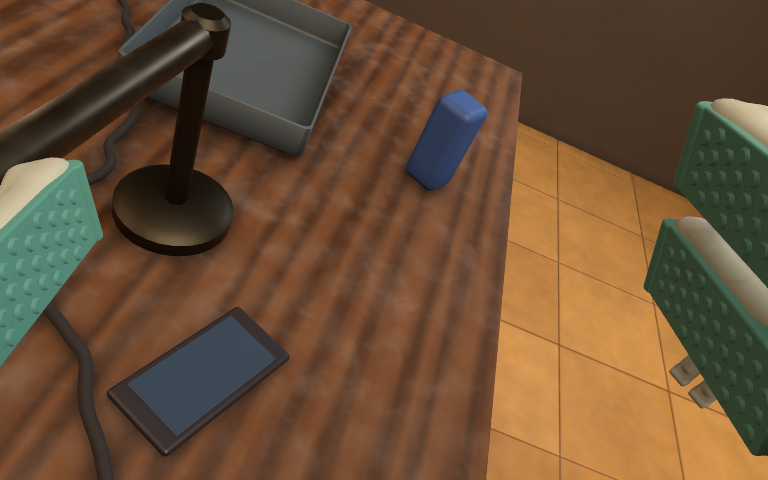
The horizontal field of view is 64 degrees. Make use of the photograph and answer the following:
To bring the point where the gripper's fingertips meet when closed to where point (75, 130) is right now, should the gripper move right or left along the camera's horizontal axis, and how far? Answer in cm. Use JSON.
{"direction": "left", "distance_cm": 17.0}

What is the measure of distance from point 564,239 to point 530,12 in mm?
881

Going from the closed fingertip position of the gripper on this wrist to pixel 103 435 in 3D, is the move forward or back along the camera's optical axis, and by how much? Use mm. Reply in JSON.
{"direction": "forward", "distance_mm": 299}

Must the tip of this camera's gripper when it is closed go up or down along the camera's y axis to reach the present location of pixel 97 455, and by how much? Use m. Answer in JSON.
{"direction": "down", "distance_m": 0.155}

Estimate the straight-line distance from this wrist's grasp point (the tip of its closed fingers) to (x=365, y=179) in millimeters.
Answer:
617

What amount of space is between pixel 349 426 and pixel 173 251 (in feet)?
0.73

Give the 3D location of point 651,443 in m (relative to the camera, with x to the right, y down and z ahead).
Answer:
(0.711, 0.541, 1.641)

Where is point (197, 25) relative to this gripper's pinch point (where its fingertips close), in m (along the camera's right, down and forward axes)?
(-0.134, -0.146, 0.315)

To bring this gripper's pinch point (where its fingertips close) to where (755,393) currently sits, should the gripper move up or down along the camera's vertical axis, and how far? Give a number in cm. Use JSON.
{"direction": "down", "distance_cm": 3.4}

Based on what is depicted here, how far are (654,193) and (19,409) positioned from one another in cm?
261.8

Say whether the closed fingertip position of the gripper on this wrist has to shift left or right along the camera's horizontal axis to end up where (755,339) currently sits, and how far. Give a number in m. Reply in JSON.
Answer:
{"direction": "right", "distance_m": 0.061}

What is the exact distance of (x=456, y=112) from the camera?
2.283 feet

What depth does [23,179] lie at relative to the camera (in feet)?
0.38

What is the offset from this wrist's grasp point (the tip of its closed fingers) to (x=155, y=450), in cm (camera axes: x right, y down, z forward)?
(-16.3, 16.0, 31.2)

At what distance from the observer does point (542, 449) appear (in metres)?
1.50

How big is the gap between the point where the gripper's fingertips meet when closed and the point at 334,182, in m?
0.59

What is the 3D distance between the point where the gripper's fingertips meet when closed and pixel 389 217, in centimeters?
58.1

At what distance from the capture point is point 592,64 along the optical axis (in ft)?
7.90

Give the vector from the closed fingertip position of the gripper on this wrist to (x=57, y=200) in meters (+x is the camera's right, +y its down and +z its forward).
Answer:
(-0.061, 0.001, -0.014)

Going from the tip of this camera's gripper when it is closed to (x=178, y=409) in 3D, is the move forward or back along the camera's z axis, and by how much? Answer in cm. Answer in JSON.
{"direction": "forward", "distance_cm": 32.9}
